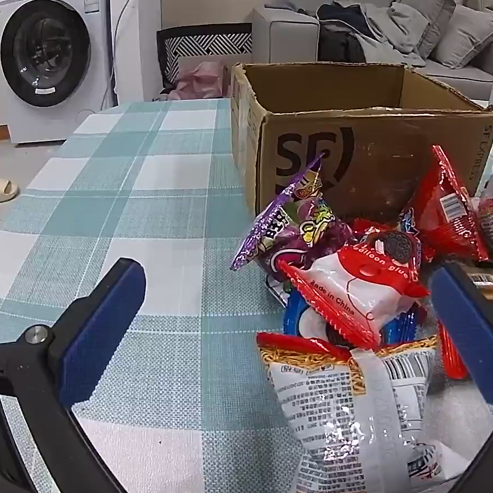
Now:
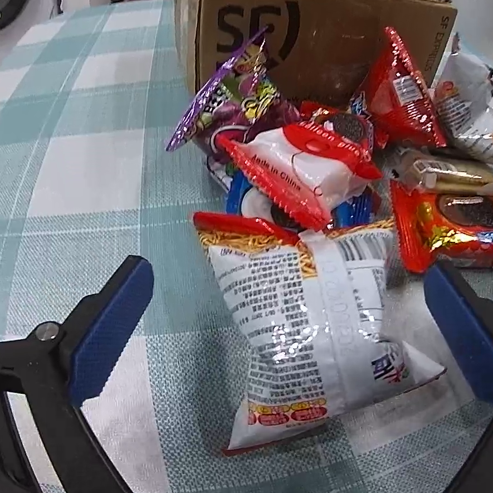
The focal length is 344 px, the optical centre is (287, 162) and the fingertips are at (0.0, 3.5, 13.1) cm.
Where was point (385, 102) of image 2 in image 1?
[432, 219]
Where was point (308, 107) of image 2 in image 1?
[360, 225]
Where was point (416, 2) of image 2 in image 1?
[461, 116]
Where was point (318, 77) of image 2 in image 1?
[370, 194]
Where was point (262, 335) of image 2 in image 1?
[315, 440]
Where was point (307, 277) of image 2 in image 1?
[358, 395]
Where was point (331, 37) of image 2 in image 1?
[382, 157]
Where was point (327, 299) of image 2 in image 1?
[374, 413]
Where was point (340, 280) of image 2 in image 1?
[386, 397]
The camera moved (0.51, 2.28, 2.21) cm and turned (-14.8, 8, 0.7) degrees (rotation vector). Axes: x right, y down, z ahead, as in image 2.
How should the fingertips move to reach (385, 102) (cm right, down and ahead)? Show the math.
Same point in image 1: (432, 219)
Lens distortion: too large to triangulate
Depth ≈ 26.5 cm
Right of the camera ≈ 7.8 cm
Down from the camera ≈ -4.8 cm
Offset = (right, down, depth) − fingertips = (7.8, -4.8, 26.5) − (0.0, 3.5, 13.1) = (7.8, -8.3, 13.4) cm
Between the fingers? no
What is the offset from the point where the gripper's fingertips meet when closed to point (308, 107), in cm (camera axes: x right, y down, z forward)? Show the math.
Same point in image 1: (360, 225)
Lens distortion: too large to triangulate
Depth ≈ 28.6 cm
Right of the camera = (x − centre x) × depth / focal length = (308 − 287) × 28.6 / 344 = 1.7 cm
Down from the camera = (y − centre y) × depth / focal length = (107 − 162) × 28.6 / 344 = -4.6 cm
Offset = (right, down, depth) − fingertips = (1.7, -4.6, 28.6) − (0.0, 3.5, 13.1) = (1.7, -8.1, 15.5) cm
Between the fingers? no
